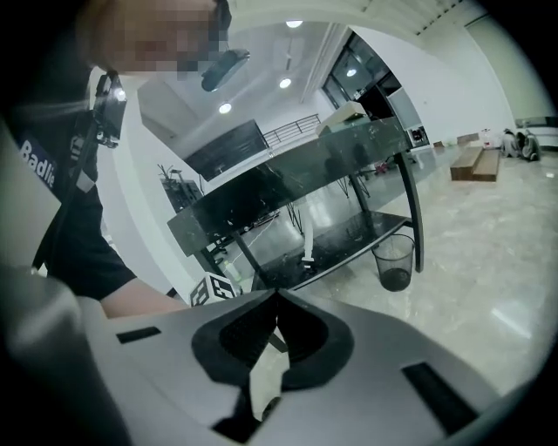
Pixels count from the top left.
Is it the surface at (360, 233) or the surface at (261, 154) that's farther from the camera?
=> The surface at (261, 154).
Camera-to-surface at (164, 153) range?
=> Approximately 2.19 m.
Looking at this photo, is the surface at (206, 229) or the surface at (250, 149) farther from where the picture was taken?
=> The surface at (250, 149).
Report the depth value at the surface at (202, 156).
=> Approximately 4.86 m.
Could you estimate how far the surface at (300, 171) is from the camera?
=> Approximately 0.38 m.
